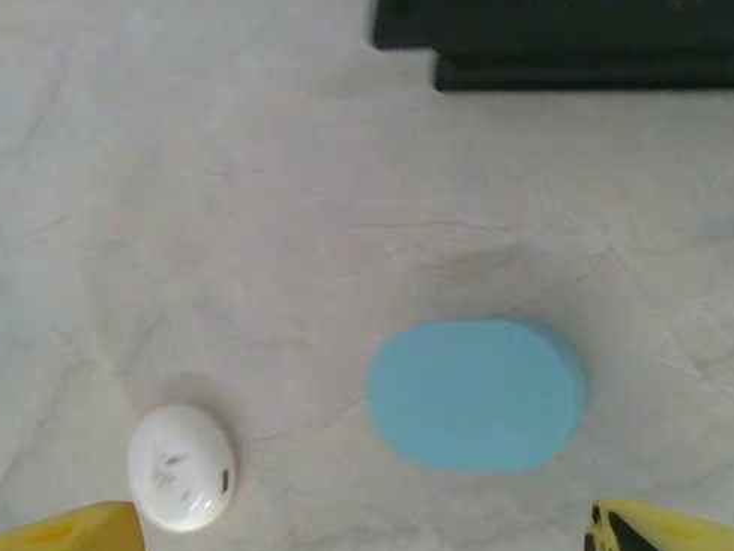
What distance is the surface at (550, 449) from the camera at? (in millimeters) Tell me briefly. The camera is 145 mm from the surface at (550, 449).
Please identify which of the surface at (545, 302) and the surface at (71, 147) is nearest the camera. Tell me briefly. The surface at (545, 302) sits closer.
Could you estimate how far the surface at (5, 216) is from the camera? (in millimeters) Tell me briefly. Roughly 312 mm from the viewpoint.
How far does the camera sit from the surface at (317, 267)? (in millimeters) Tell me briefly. That's 209 mm.
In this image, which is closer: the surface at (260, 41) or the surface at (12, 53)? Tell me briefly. Going with the surface at (260, 41).
